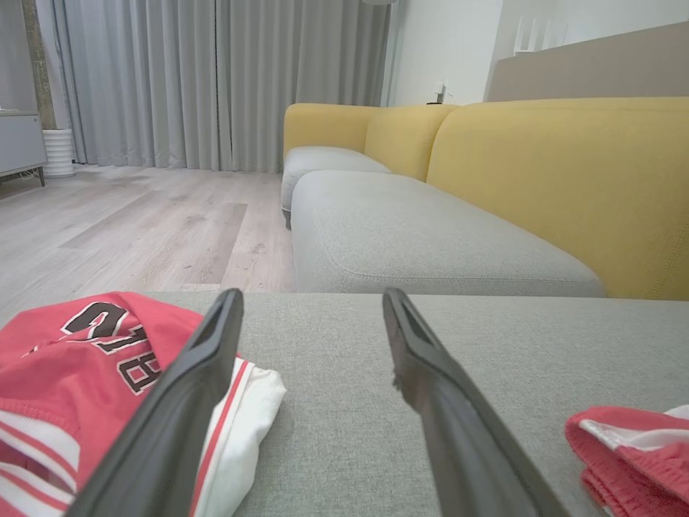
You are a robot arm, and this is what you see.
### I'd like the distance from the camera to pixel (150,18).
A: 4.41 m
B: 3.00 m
B

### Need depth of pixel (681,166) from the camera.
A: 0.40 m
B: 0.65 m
B

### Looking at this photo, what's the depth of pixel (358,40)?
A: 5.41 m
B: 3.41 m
B

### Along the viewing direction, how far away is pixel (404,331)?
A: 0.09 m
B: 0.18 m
A

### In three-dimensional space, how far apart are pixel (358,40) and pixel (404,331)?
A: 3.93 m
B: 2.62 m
A

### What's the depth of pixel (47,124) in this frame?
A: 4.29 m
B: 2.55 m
B

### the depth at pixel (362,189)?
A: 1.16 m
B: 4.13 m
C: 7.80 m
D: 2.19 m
A

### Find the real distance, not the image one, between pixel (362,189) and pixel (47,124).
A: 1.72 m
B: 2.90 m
B

